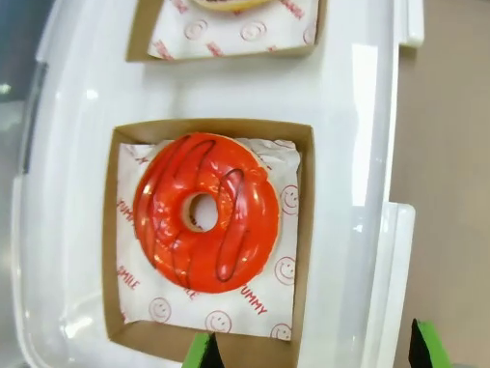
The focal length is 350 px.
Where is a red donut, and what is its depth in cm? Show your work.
Position in the image: (217, 259)
Opposite edges: (172, 282), (241, 145)
Span in pixels = sqrt((241 - 172)^2 + (282 - 145)^2) = 153 px
Actual span: about 8.9 cm
Depth = focal length * actual span / span in pixels = 350 * 8.9 / 153 = 20.4 cm
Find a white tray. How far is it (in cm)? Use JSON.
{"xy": [340, 90], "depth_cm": 20.9}
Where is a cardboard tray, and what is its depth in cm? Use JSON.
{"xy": [245, 354], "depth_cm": 21.0}
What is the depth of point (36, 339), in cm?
24.7
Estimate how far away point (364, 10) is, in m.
0.203
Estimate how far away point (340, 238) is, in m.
0.212
